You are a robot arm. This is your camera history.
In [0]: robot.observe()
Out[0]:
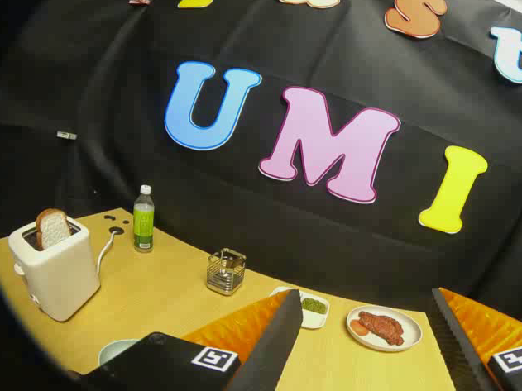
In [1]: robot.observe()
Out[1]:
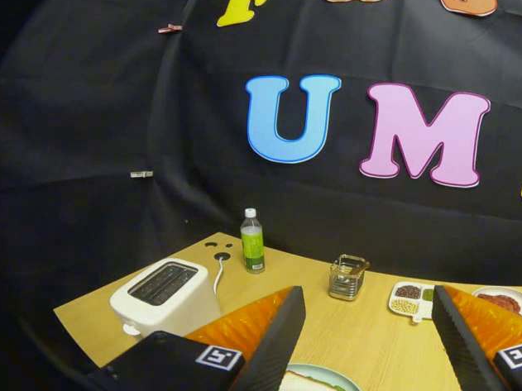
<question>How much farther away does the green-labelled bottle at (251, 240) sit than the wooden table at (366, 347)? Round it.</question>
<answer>The green-labelled bottle at (251, 240) sits 31 centimeters further back.</answer>
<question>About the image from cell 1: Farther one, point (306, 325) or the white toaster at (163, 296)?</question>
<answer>I think point (306, 325).</answer>
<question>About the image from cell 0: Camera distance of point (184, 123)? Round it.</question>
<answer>That's 85 centimeters.</answer>
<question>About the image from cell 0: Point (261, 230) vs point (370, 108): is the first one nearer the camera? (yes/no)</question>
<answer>No.</answer>
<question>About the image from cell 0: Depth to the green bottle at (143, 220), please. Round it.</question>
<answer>The depth is 73 centimeters.</answer>
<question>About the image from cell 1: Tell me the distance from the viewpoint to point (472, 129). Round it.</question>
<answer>About 52 centimeters.</answer>
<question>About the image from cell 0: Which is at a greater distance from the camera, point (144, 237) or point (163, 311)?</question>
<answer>Point (144, 237) is farther.</answer>
